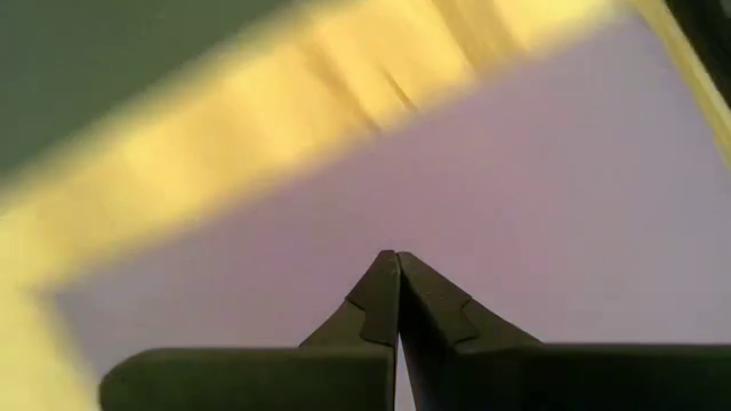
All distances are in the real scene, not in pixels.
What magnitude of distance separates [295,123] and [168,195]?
5.9cm

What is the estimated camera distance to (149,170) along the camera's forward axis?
0.482ft

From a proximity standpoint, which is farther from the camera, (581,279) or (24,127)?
(581,279)

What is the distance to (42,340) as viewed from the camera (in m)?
0.134

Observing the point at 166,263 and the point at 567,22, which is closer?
the point at 166,263

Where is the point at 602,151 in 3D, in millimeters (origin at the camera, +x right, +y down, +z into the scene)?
(120, -29, 186)

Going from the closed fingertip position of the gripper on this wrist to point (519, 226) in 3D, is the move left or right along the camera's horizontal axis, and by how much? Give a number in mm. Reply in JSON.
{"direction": "right", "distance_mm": 61}

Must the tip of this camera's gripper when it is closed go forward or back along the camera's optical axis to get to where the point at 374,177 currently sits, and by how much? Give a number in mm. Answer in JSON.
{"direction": "forward", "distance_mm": 54}

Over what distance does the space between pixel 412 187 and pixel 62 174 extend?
13.9cm

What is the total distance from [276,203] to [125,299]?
67 mm

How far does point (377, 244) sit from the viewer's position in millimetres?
160

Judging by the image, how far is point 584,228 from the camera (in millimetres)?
179

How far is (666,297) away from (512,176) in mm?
101

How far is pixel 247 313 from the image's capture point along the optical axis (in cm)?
14.8

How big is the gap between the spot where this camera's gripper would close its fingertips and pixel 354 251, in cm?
5.1

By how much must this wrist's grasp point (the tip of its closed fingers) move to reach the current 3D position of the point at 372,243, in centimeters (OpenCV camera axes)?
(-0.7, -0.3, 5.0)

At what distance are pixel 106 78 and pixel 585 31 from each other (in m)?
0.226

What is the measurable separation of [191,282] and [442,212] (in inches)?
4.26

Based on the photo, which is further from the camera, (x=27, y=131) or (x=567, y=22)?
(x=567, y=22)

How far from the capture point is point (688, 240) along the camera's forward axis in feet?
0.620

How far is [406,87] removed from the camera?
0.558ft

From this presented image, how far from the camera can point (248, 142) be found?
15.5 cm

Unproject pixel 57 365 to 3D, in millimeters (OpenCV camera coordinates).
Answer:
(-112, 58, 134)

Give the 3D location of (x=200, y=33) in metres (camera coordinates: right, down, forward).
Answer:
(-0.069, -0.074, 0.156)

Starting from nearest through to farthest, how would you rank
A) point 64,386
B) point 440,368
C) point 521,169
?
1. point 440,368
2. point 64,386
3. point 521,169

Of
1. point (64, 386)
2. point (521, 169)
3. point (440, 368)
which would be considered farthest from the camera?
point (521, 169)

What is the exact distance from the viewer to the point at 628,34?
19.7cm
